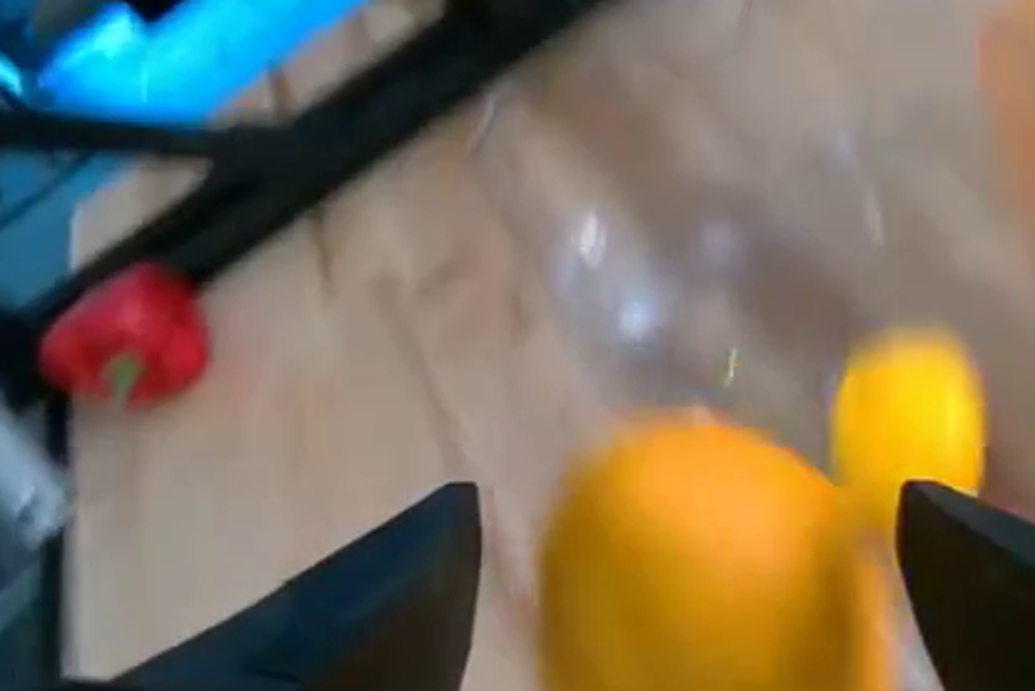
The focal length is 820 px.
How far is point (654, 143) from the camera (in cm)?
41.2
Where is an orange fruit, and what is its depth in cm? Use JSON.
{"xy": [714, 614], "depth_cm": 10.6}
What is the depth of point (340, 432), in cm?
39.7
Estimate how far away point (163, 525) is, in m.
0.41
